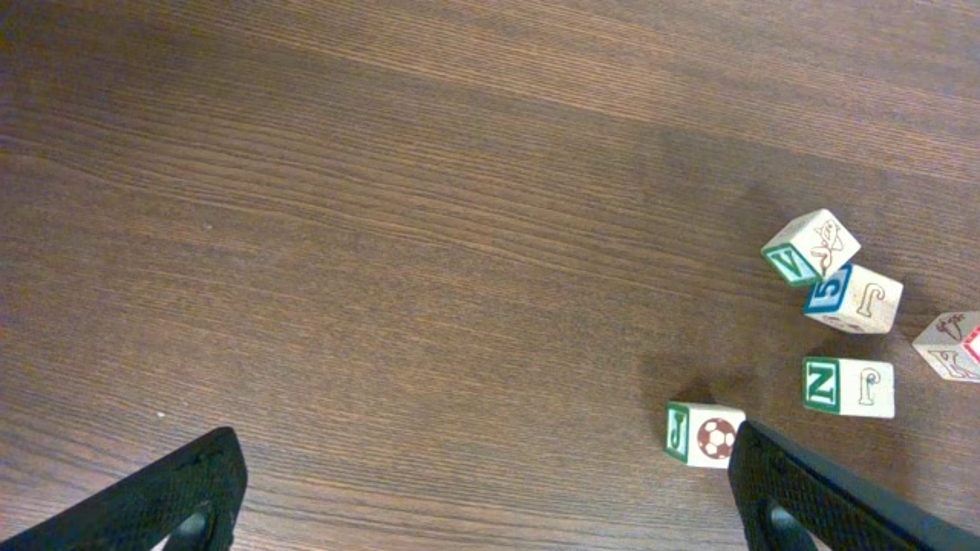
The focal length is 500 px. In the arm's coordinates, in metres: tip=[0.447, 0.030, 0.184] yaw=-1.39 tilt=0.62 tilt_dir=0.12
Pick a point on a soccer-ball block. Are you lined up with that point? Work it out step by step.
Soccer-ball block: pixel (702, 423)
Spot straight below the gripper: (473, 391)
Error right in the picture ≈ 0.119 m
Error up in the picture ≈ -0.014 m
Picture right, in the arm's axes = (cos(yaw), sin(yaw)) = (cos(-1.39), sin(-1.39)) = (0.180, -0.984)
Picture up, in the arm's axes = (-sin(yaw), cos(yaw)) = (0.984, 0.180)
Move = error right × picture right + error up × picture up = 0.119 × (0.180, -0.984) + (-0.014) × (0.984, 0.180) = (0.008, -0.120) m
Goal = tip + move = (0.447, 0.030) + (0.008, -0.120) = (0.455, -0.090) m
Length of the move = √(0.008² + (-0.120)²) = 0.120 m
Lined up (within 0.02 m)? 0.120 ≥ 0.02, so no
